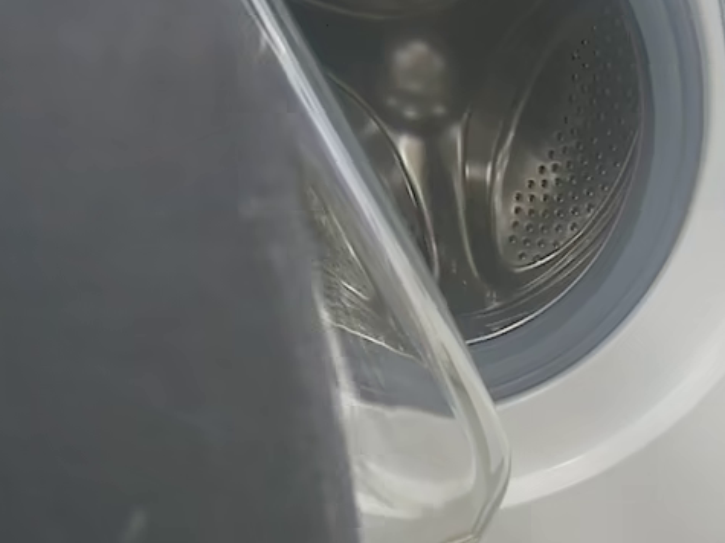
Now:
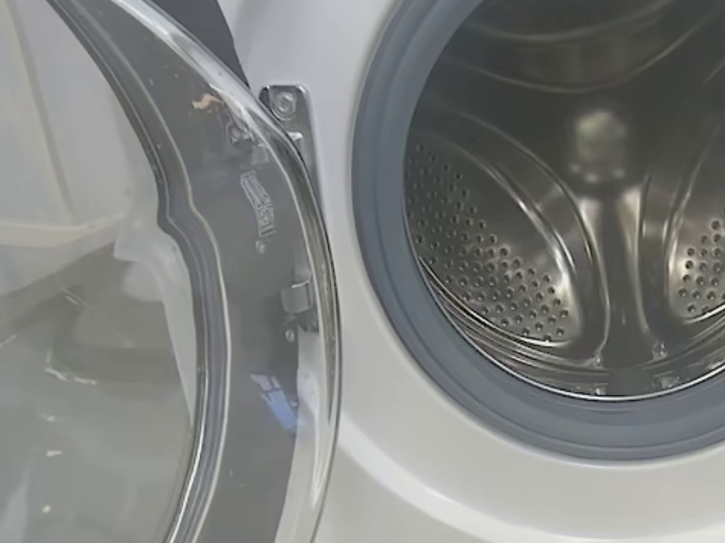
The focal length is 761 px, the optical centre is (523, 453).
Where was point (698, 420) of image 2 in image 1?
[502, 368]
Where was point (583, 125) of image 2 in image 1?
[399, 56]
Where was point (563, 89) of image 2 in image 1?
[375, 15]
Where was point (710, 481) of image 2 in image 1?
[518, 430]
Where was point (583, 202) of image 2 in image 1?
[402, 138]
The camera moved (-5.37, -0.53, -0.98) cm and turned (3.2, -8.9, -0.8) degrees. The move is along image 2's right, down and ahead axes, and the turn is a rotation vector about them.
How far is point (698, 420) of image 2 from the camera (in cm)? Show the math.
Same point in image 1: (502, 368)
Lens distortion: small
With the camera's turn undone = (502, 368) rotated by (-3.2, 8.9, 0.8) degrees = (621, 411)
Parallax in x = 621 - 698 = -77 px
Pixels from centre = 621 - 523 = 98 px
Depth = (focal length · move right - pixels from centre · move ahead) / parallax = (761 · (-5.37) - 98 · (-0.98)) / (-77) = (-4086.57 - (-96.04)) / (-77) = -3990.53 / (-77) = 51.8 cm
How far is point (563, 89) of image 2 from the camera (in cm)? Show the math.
Same point in image 1: (375, 15)
Lens distortion: too large to triangulate
Depth by eye ≈ 66.1 cm
